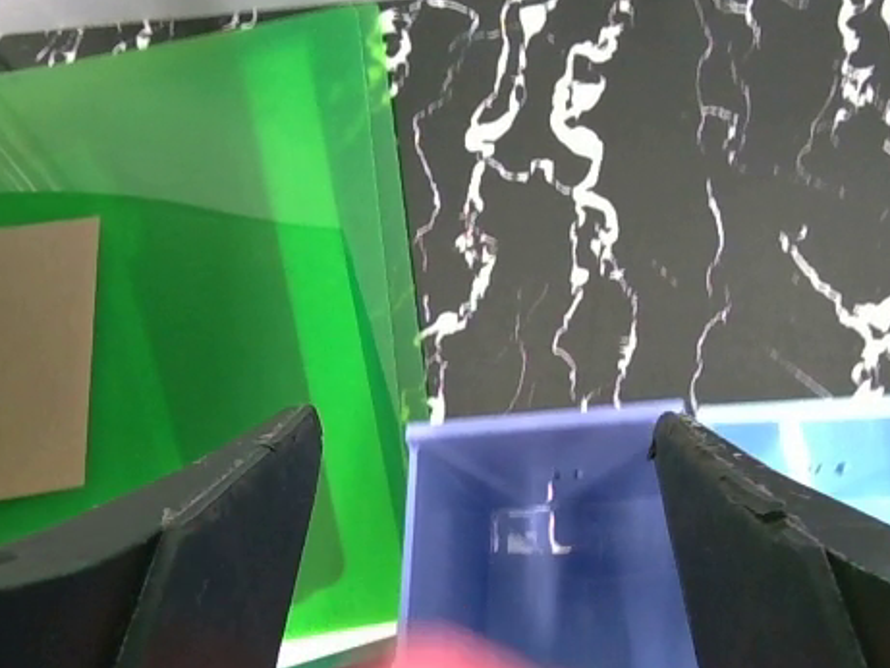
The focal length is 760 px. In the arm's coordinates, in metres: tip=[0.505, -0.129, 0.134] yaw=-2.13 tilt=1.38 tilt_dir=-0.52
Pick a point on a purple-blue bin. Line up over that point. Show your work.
Purple-blue bin: at (545, 427)
Spot straight below the gripper: (560, 566)
Gap right in the picture ≈ 0.006 m
Gap up in the picture ≈ 0.018 m
Picture right, in the arm's axes = (cos(yaw), sin(yaw)) = (cos(-2.13), sin(-2.13)) = (-0.531, -0.848)
Picture up, in the arm's axes = (-sin(yaw), cos(yaw)) = (0.848, -0.531)
Move = gap right * picture right + gap up * picture up = 0.006 * (-0.531, -0.848) + 0.018 * (0.848, -0.531) = (0.012, -0.015) m
Goal = tip + move = (0.505, -0.129) + (0.012, -0.015) = (0.517, -0.144) m
Distance to move = sqrt(0.012^2 + (-0.015)^2) = 0.019 m
Lined up before the move (within 0.02 m)? 0.019 < 0.02, so yes
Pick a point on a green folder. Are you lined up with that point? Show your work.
Green folder: at (165, 350)
Spot straight below the gripper: (560, 566)
Gap right in the picture ≈ -0.166 m
Gap up in the picture ≈ 0.094 m
Picture right, in the arm's axes = (cos(yaw), sin(yaw)) = (cos(-2.13), sin(-2.13)) = (-0.531, -0.848)
Picture up, in the arm's axes = (-sin(yaw), cos(yaw)) = (0.848, -0.531)
Move = gap right * picture right + gap up * picture up = -0.166 * (-0.531, -0.848) + 0.094 * (0.848, -0.531) = (0.168, 0.091) m
Goal = tip + move = (0.505, -0.129) + (0.168, 0.091) = (0.673, -0.038) m
Distance to move = sqrt(0.168^2 + 0.091^2) = 0.191 m
Lined up (within 0.02 m)? 0.191 >= 0.02, so no
